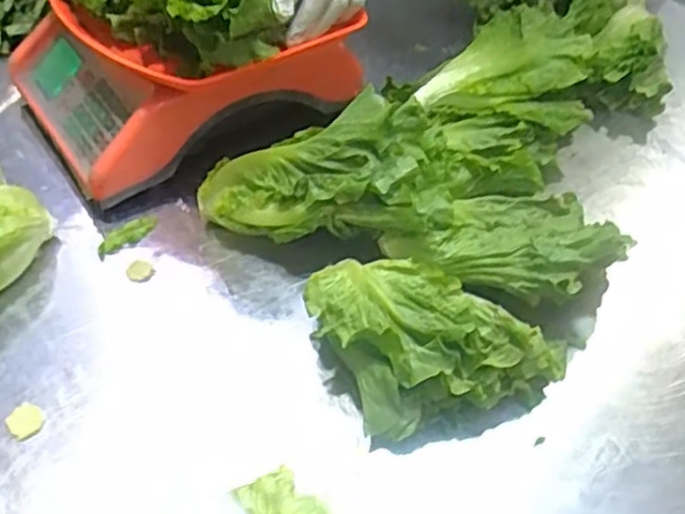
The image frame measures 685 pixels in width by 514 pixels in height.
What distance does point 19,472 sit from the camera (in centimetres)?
49.3

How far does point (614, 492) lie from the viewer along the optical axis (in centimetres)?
49.2

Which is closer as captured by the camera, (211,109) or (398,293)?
(398,293)

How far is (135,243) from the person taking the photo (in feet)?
2.10

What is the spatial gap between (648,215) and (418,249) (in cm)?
23.8

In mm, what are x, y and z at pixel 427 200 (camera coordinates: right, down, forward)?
(69, -46, 593)

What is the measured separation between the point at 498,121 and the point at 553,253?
0.581 ft

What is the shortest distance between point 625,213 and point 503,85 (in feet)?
0.54

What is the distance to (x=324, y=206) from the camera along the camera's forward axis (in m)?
0.58

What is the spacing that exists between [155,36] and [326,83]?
0.18 meters

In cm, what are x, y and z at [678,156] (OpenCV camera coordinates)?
(34.2, -10.3, 74.0)

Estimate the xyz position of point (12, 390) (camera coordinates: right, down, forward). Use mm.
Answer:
(-244, 99, 538)

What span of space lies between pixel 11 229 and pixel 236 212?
179 millimetres

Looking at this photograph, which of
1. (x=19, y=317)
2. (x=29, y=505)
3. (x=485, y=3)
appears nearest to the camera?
(x=29, y=505)

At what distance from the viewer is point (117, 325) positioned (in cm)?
58.5

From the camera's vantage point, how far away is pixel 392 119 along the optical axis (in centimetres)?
57.7

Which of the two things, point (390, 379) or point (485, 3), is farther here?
point (485, 3)

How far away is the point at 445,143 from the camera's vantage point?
632 millimetres

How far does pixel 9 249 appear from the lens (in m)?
0.59

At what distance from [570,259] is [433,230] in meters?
0.11

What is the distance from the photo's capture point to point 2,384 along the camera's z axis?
544 millimetres

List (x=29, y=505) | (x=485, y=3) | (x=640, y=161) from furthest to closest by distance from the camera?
(x=485, y=3), (x=640, y=161), (x=29, y=505)

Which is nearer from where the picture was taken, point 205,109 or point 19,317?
point 19,317
